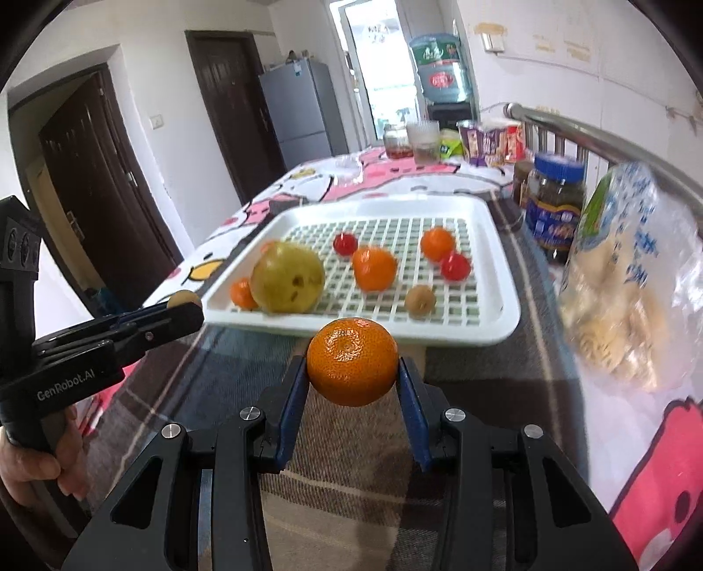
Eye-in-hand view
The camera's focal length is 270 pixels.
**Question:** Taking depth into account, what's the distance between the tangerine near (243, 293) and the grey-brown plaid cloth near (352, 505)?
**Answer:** 22.0 cm

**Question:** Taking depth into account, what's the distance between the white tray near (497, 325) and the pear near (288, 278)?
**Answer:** 16.9 cm

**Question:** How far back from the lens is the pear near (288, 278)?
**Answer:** 22.4 cm

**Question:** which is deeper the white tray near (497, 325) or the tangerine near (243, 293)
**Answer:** The tangerine

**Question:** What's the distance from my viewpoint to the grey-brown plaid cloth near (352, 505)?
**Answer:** 13.0 cm

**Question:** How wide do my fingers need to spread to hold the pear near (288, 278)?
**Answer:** 6.9 cm

